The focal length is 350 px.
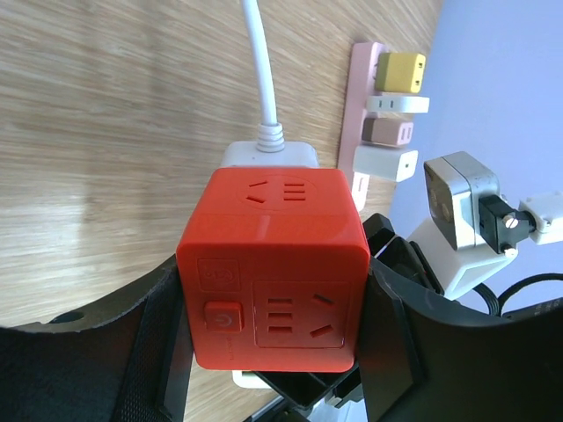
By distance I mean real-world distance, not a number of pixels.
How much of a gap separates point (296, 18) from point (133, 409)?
12.53 inches

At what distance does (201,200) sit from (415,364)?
8.2 centimetres

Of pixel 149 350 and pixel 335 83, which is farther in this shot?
pixel 335 83

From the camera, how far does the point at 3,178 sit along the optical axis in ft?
0.562

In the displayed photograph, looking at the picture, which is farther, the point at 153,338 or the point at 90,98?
the point at 90,98

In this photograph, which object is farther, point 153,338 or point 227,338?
point 227,338

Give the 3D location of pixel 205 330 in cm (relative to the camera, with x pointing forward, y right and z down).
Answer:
(11.6, -2.6, 4.0)

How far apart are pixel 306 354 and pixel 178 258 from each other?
0.184 feet

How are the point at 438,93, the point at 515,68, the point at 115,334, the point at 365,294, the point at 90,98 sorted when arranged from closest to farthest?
1. the point at 115,334
2. the point at 365,294
3. the point at 90,98
4. the point at 515,68
5. the point at 438,93

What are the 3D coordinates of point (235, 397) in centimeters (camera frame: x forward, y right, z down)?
(39.5, -5.4, 21.3)

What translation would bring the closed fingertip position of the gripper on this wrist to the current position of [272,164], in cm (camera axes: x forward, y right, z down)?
(0.8, -0.1, -4.0)

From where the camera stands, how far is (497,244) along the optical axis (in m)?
0.163

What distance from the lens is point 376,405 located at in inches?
4.08

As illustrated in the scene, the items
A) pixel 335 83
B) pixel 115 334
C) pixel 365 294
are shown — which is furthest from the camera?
pixel 335 83

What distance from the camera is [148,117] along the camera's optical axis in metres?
0.222

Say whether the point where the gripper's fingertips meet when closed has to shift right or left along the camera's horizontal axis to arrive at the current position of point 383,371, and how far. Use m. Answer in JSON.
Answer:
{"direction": "right", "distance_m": 0.032}

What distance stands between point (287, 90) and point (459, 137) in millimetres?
411

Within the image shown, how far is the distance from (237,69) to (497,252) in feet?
0.713

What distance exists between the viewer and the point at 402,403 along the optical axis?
0.272 ft

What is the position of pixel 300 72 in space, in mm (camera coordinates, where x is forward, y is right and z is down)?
(328, 17, -134)

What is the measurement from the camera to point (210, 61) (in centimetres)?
24.8

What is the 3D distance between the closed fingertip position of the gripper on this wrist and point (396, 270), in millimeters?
83

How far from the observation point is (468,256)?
175 millimetres

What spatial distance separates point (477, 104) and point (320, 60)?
37.1cm

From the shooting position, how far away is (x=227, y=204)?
118 millimetres

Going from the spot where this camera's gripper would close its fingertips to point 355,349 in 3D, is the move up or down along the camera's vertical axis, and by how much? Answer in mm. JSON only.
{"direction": "down", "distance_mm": 30}

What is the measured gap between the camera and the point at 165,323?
0.099 meters
